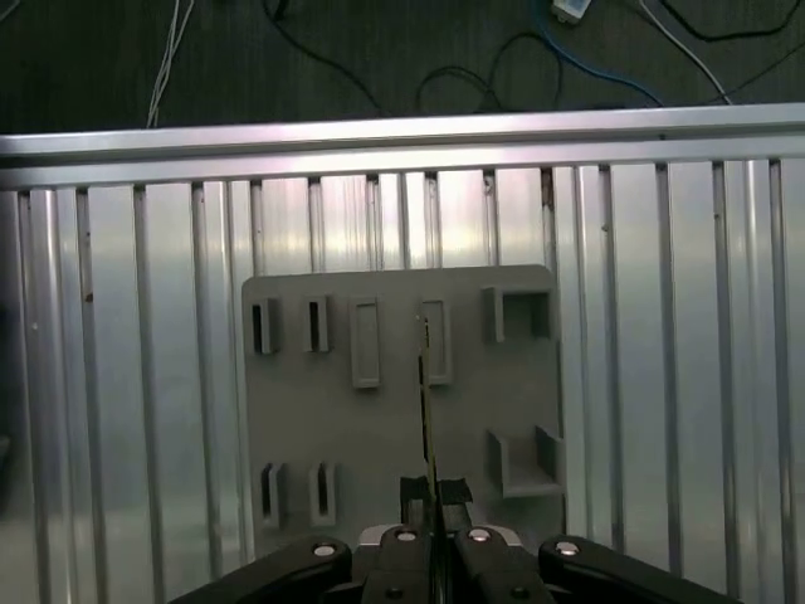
- object width the grey holder block at column 526, row 464: 0.049 m
- distance camera to the grey holder block at column 526, row 464: 0.330 m
